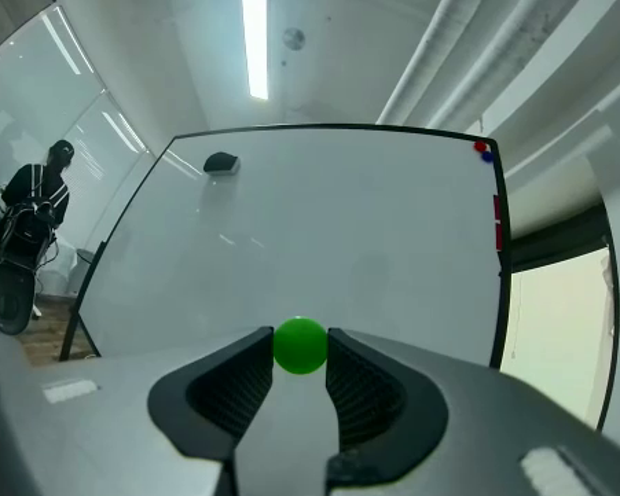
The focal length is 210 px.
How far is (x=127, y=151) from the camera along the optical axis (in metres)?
2.008

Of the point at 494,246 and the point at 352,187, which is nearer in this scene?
the point at 494,246

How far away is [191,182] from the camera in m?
0.607

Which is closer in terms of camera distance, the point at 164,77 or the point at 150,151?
the point at 164,77

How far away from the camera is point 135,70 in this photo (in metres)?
1.459

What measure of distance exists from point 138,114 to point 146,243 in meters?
2.737

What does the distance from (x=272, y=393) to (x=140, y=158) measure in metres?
3.397

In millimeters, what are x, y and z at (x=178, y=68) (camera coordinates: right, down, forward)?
(-1809, -2433, 1916)

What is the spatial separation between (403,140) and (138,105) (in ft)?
10.372

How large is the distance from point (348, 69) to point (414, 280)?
2.209 meters

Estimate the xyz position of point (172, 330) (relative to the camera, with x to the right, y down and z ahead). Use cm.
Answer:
(-31.7, 19.9, 41.8)

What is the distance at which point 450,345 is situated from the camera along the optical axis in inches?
10.84

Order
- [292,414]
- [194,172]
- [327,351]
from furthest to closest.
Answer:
[194,172] > [292,414] > [327,351]

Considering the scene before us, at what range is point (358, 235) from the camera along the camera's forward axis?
38.7 cm

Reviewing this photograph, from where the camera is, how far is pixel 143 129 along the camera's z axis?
6.828 ft

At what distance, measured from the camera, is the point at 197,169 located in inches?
24.62

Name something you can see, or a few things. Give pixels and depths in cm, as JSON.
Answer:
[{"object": "small green ball-shaped magnet", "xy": [299, 345], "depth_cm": 10.5}]

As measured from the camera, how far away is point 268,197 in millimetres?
486
